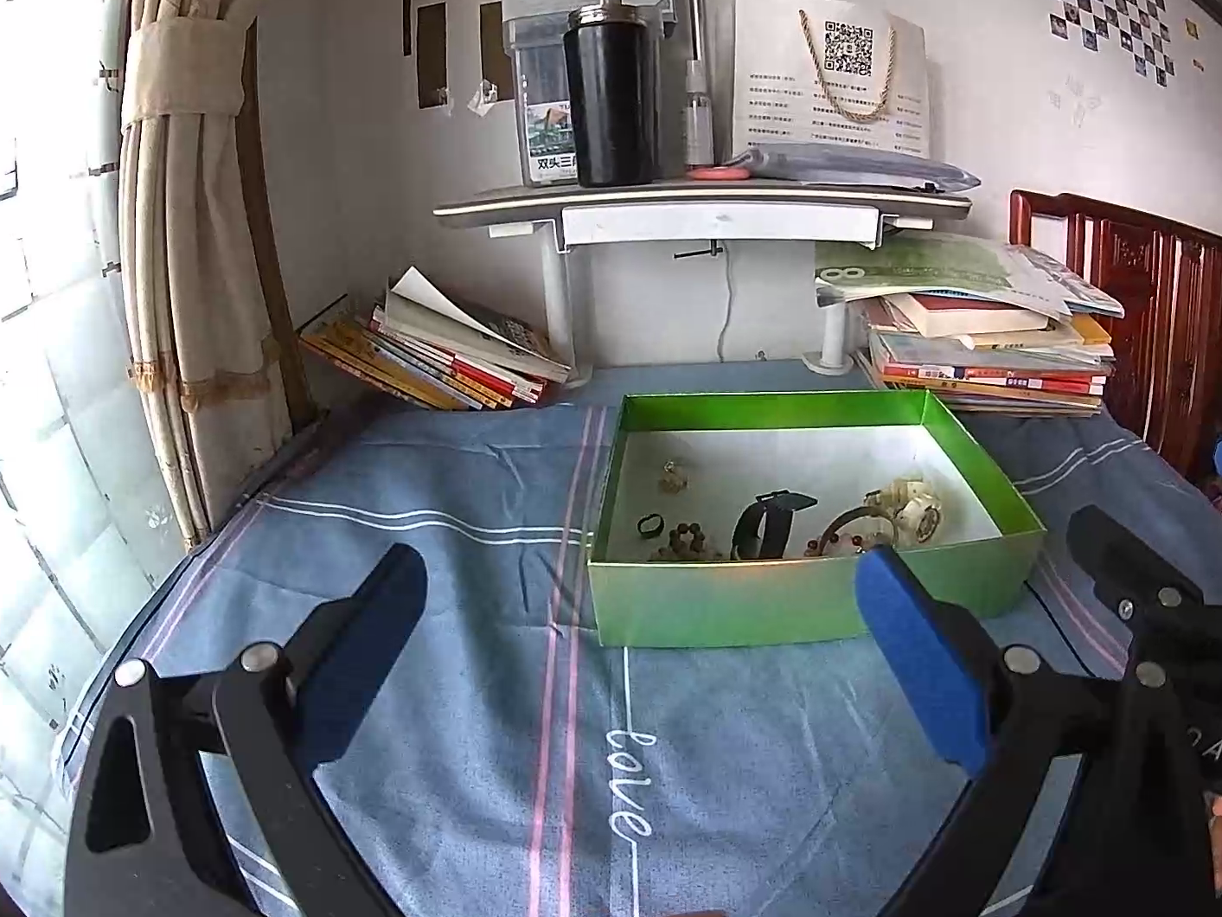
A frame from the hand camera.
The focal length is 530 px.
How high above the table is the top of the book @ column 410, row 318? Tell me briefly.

It reaches 14.2 cm.

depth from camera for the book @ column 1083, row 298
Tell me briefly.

Roughly 39.9 cm.

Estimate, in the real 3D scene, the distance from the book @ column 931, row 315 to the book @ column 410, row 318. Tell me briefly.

Just about 51.4 cm.

